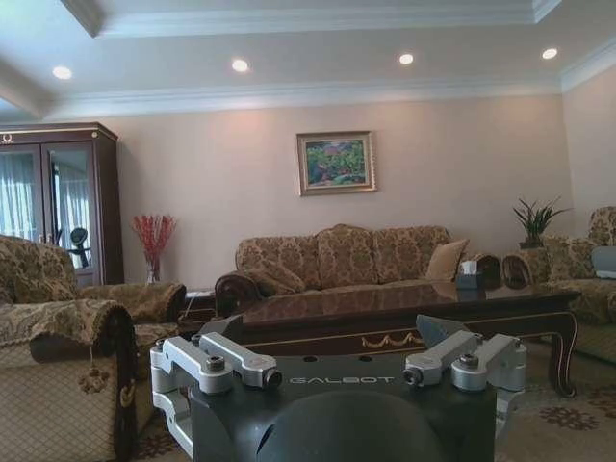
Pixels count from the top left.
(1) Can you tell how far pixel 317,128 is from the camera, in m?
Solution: 3.87 m
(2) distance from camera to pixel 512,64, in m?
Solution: 3.76 m
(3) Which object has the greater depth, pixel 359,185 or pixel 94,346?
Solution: pixel 359,185
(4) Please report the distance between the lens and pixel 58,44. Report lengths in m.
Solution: 2.84 m
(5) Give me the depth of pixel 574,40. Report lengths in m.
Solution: 3.41 m
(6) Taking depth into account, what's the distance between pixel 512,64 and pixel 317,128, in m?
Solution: 2.05 m
